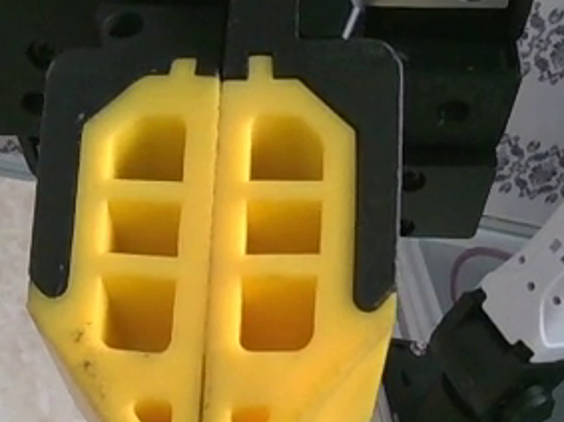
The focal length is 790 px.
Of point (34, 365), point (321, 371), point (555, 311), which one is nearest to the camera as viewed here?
point (321, 371)

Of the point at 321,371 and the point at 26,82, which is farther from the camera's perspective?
the point at 26,82

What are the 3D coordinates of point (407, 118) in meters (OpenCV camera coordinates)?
(0.024, -0.017, 0.155)

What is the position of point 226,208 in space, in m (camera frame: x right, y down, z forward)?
(-0.008, 0.000, 0.110)

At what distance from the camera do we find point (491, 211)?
88.4 cm

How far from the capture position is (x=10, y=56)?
0.14 metres

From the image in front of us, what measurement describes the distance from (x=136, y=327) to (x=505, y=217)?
2.709ft

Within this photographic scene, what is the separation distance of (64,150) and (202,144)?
0.067ft

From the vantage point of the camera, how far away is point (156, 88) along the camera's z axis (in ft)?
0.38

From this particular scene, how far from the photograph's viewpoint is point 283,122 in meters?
0.12

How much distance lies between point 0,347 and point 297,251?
478 mm

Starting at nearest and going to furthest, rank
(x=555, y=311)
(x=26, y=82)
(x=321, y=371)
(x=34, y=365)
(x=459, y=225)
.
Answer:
(x=321, y=371), (x=26, y=82), (x=459, y=225), (x=555, y=311), (x=34, y=365)

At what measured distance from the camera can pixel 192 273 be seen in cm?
10.7

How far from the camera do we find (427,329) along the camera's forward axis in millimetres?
709

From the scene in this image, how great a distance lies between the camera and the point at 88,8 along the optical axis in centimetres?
13.3

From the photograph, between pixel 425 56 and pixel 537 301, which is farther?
pixel 537 301

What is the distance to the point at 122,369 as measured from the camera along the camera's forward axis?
0.338 feet

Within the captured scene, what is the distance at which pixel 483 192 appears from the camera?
16.5 centimetres

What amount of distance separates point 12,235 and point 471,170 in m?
0.53

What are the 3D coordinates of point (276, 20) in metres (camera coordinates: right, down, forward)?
(-0.001, -0.028, 0.119)

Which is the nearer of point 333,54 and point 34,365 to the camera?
point 333,54

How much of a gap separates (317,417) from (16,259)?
21.56 inches

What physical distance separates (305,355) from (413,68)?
0.07 m
